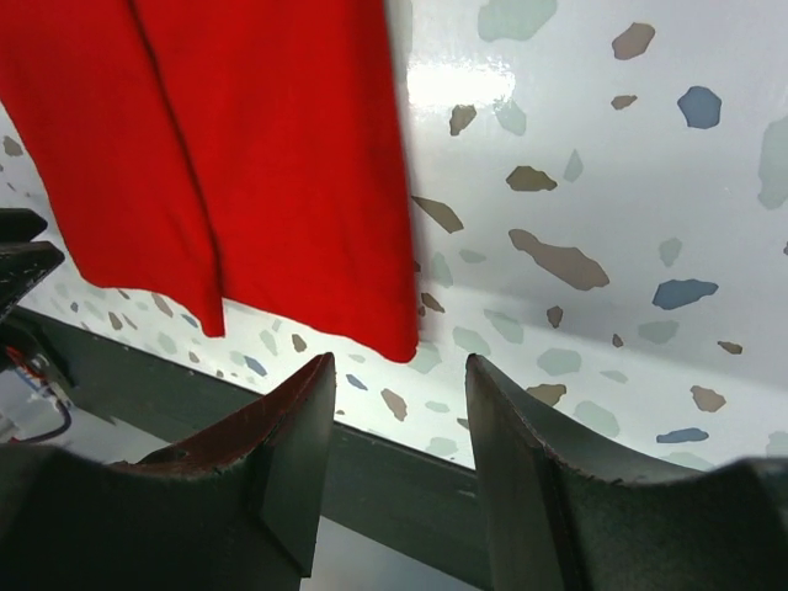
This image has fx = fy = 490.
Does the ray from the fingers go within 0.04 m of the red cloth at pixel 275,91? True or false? false
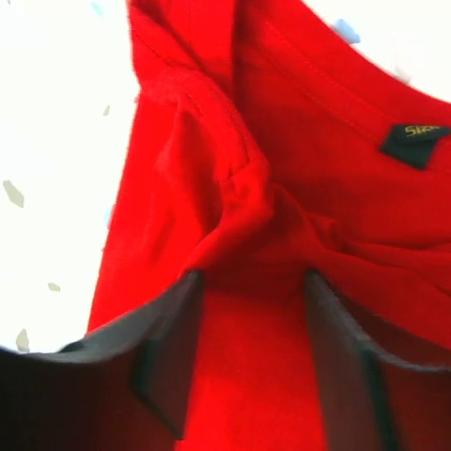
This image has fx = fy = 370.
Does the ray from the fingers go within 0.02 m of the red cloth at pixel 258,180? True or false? false
